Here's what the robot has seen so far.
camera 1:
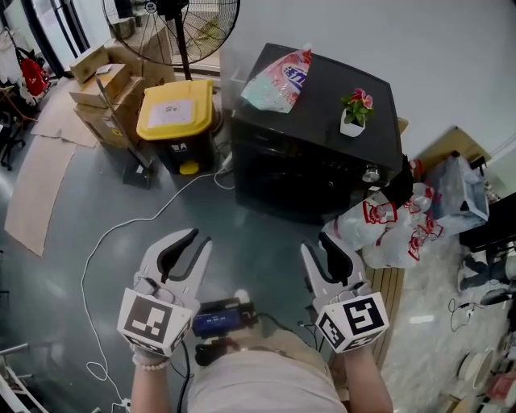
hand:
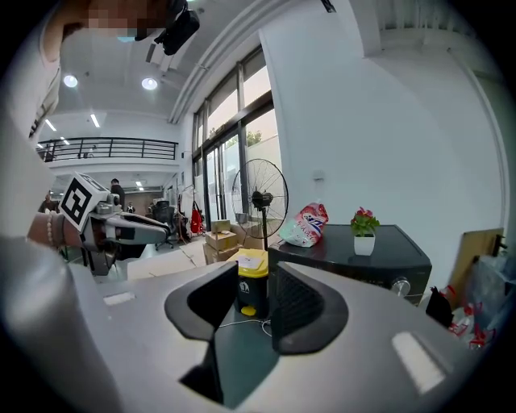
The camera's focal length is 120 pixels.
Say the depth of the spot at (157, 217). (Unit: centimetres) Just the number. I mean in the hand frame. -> 221
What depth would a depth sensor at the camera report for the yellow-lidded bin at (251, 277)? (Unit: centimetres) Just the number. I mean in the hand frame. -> 77
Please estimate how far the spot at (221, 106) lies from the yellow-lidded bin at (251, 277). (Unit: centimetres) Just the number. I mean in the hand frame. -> 341
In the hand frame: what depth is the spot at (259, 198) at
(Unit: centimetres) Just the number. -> 115
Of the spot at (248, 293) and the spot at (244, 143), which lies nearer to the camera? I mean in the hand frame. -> spot at (248, 293)
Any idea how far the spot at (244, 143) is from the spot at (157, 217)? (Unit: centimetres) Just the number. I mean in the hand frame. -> 238
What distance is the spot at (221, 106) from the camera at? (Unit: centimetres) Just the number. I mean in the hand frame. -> 246
